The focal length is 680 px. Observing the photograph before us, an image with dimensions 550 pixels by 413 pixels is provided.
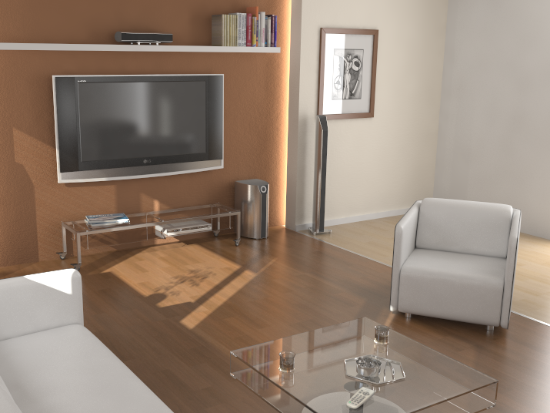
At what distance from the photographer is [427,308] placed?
4541 millimetres

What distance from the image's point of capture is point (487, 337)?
14.5ft

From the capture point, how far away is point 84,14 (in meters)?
5.55

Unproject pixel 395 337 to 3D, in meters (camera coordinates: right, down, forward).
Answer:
(0.63, 0.69, 3.62)

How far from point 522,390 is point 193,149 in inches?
142

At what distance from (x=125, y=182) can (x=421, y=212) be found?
103 inches

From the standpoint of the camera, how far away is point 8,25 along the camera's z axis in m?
5.23

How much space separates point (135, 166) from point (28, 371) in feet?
10.5

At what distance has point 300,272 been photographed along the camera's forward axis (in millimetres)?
5618

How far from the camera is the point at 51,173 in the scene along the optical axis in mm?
5643

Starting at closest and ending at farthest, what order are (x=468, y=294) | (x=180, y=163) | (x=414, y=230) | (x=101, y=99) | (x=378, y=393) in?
(x=378, y=393) < (x=468, y=294) < (x=414, y=230) < (x=101, y=99) < (x=180, y=163)

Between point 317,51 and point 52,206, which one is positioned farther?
point 317,51

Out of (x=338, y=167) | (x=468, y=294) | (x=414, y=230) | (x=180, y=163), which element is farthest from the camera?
(x=338, y=167)

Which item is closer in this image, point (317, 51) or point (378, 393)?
point (378, 393)

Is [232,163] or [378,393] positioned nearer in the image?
[378,393]

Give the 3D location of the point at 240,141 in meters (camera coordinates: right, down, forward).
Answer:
(-0.34, -0.63, 6.65)

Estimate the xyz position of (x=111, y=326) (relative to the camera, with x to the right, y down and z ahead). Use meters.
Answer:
(-1.07, 0.78, 4.41)

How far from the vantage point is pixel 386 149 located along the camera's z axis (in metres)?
7.44

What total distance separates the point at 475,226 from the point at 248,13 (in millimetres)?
2941

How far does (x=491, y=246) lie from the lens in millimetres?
4880

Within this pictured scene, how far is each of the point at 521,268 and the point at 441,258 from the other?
56.5 inches

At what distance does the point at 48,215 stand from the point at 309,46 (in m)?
2.91

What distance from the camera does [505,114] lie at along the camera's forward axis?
279 inches
